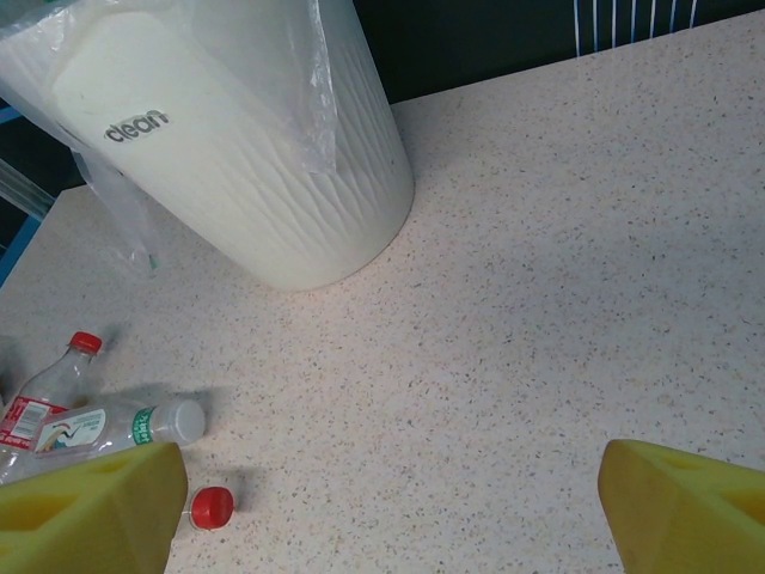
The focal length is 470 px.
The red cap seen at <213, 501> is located 32 cm from the end effector's fingertips.
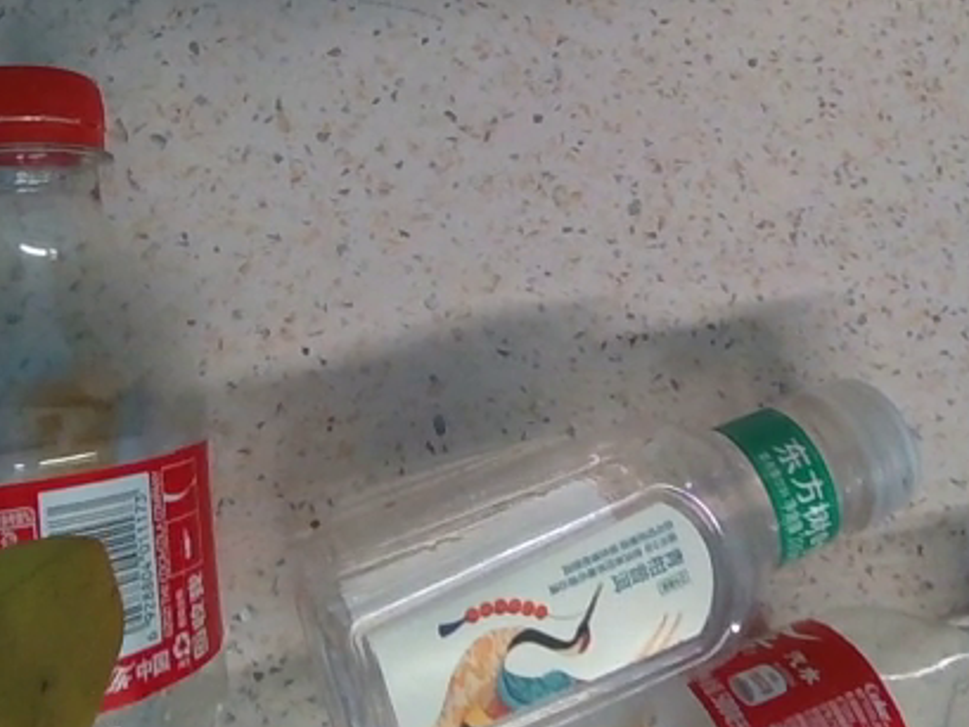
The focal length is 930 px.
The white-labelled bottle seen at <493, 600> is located 11 cm from the end effector's fingertips.
